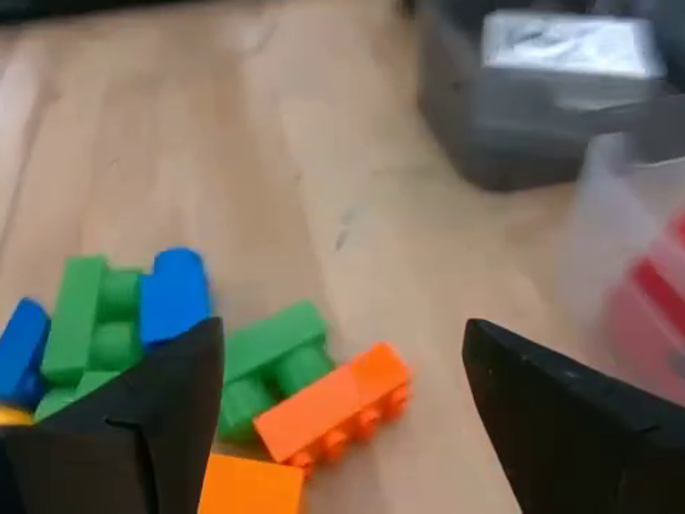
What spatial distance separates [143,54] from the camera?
40.5 centimetres

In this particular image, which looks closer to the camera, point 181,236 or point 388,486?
point 388,486

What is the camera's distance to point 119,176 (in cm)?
30.4

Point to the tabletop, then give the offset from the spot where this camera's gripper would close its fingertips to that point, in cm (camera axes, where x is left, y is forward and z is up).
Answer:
(33, 170), offset (21.7, 19.7, 8.0)

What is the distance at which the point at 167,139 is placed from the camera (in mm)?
329

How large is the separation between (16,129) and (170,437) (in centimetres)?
37.1

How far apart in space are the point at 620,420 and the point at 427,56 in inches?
11.58

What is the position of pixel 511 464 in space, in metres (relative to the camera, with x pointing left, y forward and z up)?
(-0.032, 0.090, -0.040)

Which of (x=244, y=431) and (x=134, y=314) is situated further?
(x=134, y=314)

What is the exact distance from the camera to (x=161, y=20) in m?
0.44

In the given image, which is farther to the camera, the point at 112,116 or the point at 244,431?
the point at 112,116

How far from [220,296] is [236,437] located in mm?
82

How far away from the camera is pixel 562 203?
287mm

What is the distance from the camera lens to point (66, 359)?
0.610 feet

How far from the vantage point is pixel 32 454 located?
3.8 cm

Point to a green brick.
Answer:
[271, 356]

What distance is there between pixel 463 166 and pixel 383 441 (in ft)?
0.59

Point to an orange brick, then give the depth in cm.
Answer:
(333,407), 17.8 cm

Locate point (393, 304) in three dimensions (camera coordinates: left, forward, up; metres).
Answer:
(-0.025, 0.240, -0.025)

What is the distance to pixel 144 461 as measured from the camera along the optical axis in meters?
0.06
